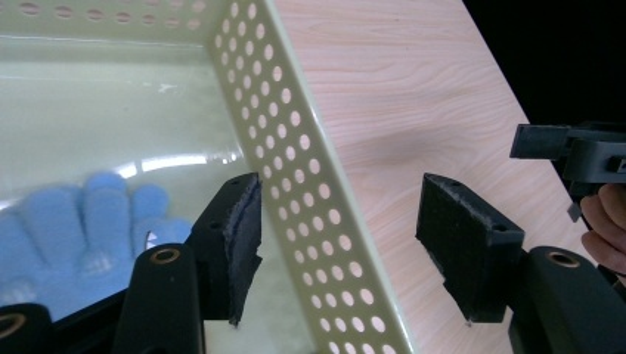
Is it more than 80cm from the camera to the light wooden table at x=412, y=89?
No.
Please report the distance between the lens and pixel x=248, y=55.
21cm.
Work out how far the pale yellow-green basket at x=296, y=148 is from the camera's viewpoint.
19cm.
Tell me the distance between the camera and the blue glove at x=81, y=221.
16cm.
